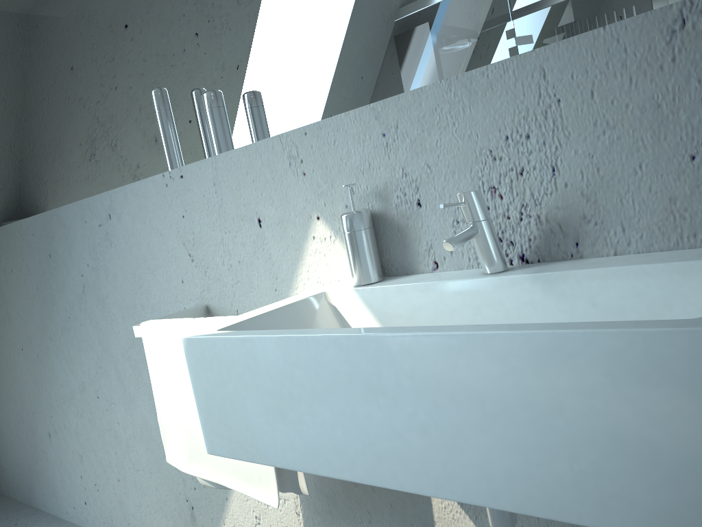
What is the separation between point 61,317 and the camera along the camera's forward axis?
2.16 metres

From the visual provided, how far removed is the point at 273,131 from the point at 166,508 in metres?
1.28

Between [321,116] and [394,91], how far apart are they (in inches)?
8.1

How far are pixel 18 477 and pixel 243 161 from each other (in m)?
2.23

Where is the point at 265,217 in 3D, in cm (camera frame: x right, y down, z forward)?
(-20, -10, 139)

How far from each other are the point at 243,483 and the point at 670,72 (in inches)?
43.5

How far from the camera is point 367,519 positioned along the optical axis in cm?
139

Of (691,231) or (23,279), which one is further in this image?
(23,279)

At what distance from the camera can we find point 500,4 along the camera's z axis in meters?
1.08

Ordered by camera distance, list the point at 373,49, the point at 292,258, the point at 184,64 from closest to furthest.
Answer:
1. the point at 373,49
2. the point at 292,258
3. the point at 184,64

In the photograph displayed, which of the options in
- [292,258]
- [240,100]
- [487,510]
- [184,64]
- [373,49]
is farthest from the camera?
[184,64]

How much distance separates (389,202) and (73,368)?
1.56 m

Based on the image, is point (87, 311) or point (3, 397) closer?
point (87, 311)

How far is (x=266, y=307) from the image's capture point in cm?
113

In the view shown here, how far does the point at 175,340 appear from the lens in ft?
4.46

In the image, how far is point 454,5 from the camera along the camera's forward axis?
1131mm

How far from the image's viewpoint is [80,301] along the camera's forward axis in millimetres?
2045

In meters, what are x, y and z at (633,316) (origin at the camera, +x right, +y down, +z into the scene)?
(0.39, 0.07, 0.85)

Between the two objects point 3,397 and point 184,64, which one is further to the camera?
point 3,397

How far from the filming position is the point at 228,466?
1333 mm

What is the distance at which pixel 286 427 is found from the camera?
2.85 ft

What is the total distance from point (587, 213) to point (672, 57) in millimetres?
242

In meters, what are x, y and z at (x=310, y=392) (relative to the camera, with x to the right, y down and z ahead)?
(-0.06, 0.17, 0.82)
